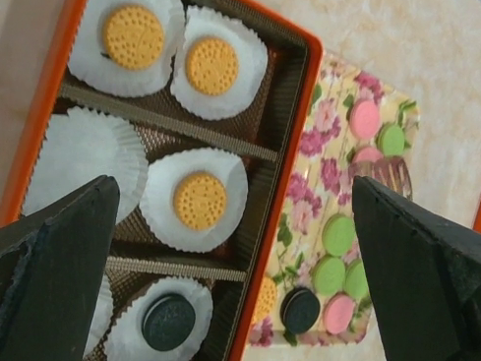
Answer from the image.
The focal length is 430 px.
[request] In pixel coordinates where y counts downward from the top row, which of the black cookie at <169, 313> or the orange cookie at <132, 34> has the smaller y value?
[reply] the orange cookie
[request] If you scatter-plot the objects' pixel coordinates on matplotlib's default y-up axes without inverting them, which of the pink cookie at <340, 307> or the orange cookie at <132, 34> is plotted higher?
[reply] the pink cookie
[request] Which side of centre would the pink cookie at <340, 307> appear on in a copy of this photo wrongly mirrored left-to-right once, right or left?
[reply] left
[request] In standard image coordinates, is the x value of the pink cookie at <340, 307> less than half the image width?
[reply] no
